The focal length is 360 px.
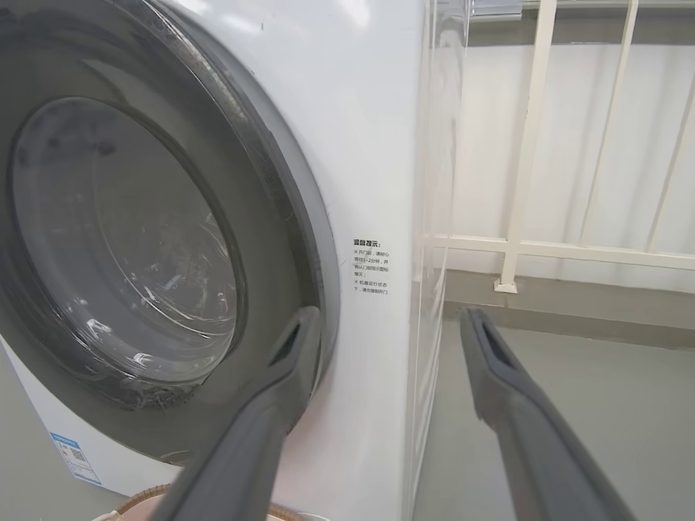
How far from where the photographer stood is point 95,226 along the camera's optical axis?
0.482m

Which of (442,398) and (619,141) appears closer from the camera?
(442,398)

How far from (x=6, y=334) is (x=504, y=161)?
1.253 meters

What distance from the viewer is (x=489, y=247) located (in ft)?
3.892

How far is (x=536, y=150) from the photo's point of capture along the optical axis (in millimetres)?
1144

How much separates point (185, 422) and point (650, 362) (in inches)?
44.87

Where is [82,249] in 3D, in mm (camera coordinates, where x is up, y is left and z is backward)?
(14, 346, -491)

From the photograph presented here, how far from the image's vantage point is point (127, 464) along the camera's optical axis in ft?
1.791

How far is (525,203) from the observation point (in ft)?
3.596

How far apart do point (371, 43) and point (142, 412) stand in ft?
1.480

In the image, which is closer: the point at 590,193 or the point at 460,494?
the point at 460,494

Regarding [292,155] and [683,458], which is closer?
[292,155]

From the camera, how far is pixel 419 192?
279mm

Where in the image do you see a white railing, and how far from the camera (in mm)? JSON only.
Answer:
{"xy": [640, 254], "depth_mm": 1027}

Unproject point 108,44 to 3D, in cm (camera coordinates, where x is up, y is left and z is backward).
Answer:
(14.8, 16.4, -26.3)

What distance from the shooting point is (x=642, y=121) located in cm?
101.3

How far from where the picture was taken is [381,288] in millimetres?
298

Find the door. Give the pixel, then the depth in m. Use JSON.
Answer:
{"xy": [119, 239], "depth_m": 0.480}

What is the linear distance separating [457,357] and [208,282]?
74.4cm
